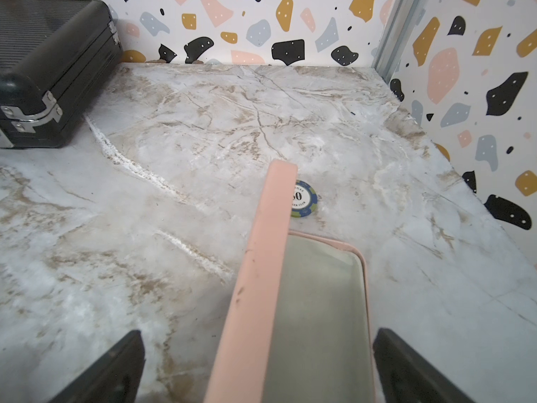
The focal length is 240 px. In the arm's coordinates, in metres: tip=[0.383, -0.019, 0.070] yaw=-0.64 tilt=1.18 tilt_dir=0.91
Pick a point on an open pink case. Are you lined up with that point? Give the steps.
Open pink case: pixel (323, 311)
Spot straight below the gripper: (262, 343)
Offset right in the image ≈ 0.044 m
Offset up in the image ≈ 0.031 m
Image right, in the arm's axes = (cos(yaw), sin(yaw)) = (cos(-0.64), sin(-0.64)) = (0.802, -0.597)
Image up, in the arm's axes = (-sin(yaw), cos(yaw)) = (0.597, 0.802)
Move = offset right · image right + offset up · image up = 0.044 · (0.802, -0.597) + 0.031 · (0.597, 0.802) = (0.054, -0.001) m
Goal = tip + move = (0.383, -0.019) + (0.054, -0.001) = (0.437, -0.020) m
Distance to move = √(0.054² + (-0.001)²) = 0.054 m
Lined up (within 0.02 m)? 0.054 ≥ 0.02, so no
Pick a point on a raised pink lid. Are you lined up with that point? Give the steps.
Raised pink lid: pixel (263, 260)
Spot straight below the gripper: (262, 343)
Offset right in the image ≈ -0.002 m
Offset up in the image ≈ 0.019 m
Image right, in the arm's axes = (cos(yaw), sin(yaw)) = (cos(-0.64), sin(-0.64)) = (0.802, -0.597)
Image up, in the arm's axes = (-sin(yaw), cos(yaw)) = (0.597, 0.802)
Move = offset right · image right + offset up · image up = -0.002 · (0.802, -0.597) + 0.019 · (0.597, 0.802) = (0.010, 0.016) m
Goal = tip + move = (0.383, -0.019) + (0.010, 0.016) = (0.393, -0.003) m
Distance to move = √(0.010² + 0.016²) = 0.019 m
Lined up (within 0.02 m)? 0.019 < 0.02, so yes
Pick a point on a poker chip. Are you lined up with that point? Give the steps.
Poker chip: pixel (305, 200)
Spot straight below the gripper: (262, 343)
Offset right in the image ≈ 0.040 m
Offset up in the image ≈ 0.120 m
Image right, in the arm's axes = (cos(yaw), sin(yaw)) = (cos(-0.64), sin(-0.64)) = (0.802, -0.597)
Image up, in the arm's axes = (-sin(yaw), cos(yaw)) = (0.597, 0.802)
Move = offset right · image right + offset up · image up = 0.040 · (0.802, -0.597) + 0.120 · (0.597, 0.802) = (0.104, 0.072) m
Goal = tip + move = (0.383, -0.019) + (0.104, 0.072) = (0.487, 0.053) m
Distance to move = √(0.104² + 0.072²) = 0.126 m
Lined up (within 0.02 m)? 0.126 ≥ 0.02, so no
